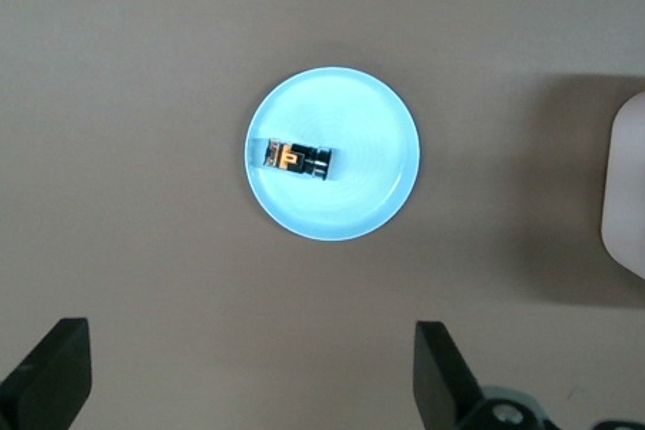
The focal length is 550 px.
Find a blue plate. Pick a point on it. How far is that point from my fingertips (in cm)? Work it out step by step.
Where the fingertips would meet: at (251, 351), depth: about 16.4 cm
Blue plate: at (341, 108), depth: about 59.9 cm
Ahead = object depth - fingertip depth = 59.9 - 16.4 = 43.5 cm
Right of the fingertips: about 6.9 cm
Down from the fingertips: about -9.9 cm
Straight-line distance = sqrt(ahead^2 + right^2 + down^2) = sqrt(43.5^2 + 6.9^2 + (-9.9)^2) = 45.1 cm
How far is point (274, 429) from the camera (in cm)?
63.3
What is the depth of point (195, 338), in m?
0.62
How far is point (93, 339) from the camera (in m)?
0.63
